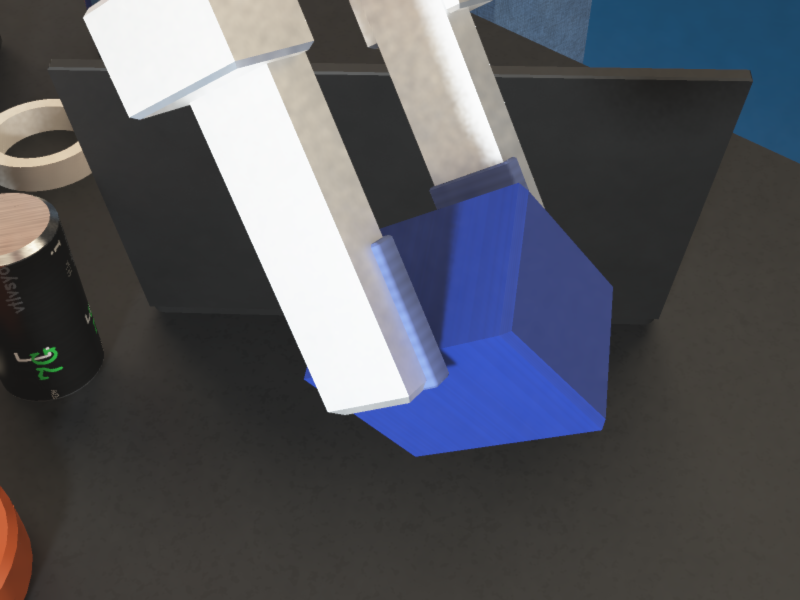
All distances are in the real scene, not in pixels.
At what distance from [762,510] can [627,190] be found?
7.82 inches

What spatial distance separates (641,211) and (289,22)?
417 mm

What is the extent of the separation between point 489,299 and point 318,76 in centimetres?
31.9

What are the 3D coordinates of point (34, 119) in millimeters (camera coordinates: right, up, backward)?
(-315, 156, -801)

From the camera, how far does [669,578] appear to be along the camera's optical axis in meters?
0.501

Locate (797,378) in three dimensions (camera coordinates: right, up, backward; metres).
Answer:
(0.258, -0.051, -0.602)

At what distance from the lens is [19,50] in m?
0.913

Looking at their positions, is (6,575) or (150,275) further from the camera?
(150,275)

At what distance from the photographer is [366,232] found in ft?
0.527

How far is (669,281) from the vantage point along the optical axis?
59.3 centimetres

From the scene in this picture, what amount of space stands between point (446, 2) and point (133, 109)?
79 millimetres

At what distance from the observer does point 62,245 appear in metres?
0.540

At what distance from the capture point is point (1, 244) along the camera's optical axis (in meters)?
0.516

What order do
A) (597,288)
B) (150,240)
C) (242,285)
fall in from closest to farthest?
(597,288) → (150,240) → (242,285)

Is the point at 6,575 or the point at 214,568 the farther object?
the point at 214,568

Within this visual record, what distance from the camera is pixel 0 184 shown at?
0.755 m

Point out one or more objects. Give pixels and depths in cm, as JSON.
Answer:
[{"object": "can", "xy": [42, 306], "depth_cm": 53.9}, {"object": "block", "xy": [502, 327], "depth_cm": 16.2}]

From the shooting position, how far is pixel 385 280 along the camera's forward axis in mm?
162
